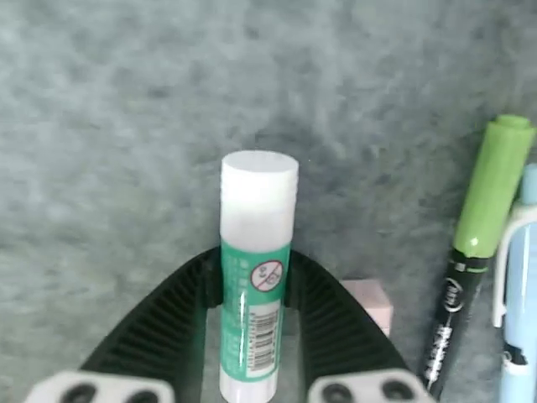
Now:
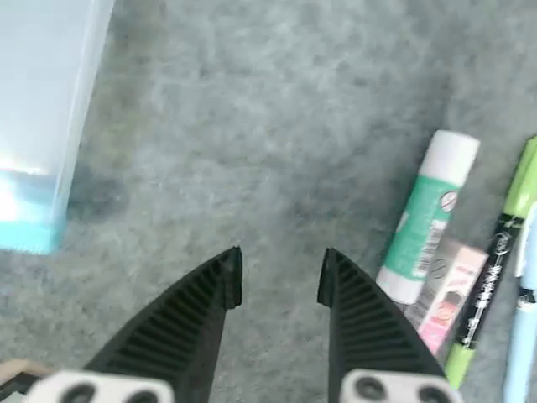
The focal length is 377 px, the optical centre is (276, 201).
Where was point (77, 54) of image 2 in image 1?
out of view
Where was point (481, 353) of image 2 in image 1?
out of view
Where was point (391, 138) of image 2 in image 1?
hidden
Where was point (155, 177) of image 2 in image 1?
out of view
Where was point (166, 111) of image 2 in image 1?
out of view
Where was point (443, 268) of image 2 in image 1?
hidden
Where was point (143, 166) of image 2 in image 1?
out of view
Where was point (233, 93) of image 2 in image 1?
out of view
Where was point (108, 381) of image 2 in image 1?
on the gripper
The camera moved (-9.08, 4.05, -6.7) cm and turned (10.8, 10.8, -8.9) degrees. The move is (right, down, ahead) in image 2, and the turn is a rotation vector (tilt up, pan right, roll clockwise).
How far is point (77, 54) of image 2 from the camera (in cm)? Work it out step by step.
Same point in image 1: out of view, so can't triangulate
Depth by eye ≈ 15.2 cm
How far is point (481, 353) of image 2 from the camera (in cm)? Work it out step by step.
Same point in image 1: out of view, so can't triangulate
Depth by eye ≈ 21.1 cm
